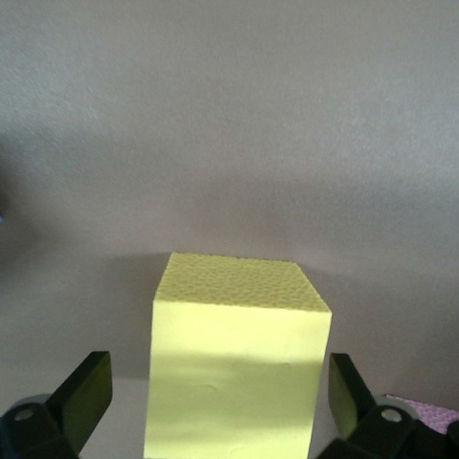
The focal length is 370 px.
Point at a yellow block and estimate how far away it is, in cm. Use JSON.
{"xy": [241, 324], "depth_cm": 12.3}
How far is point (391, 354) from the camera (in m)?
0.199
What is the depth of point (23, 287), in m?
0.177
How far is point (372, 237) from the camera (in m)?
0.184
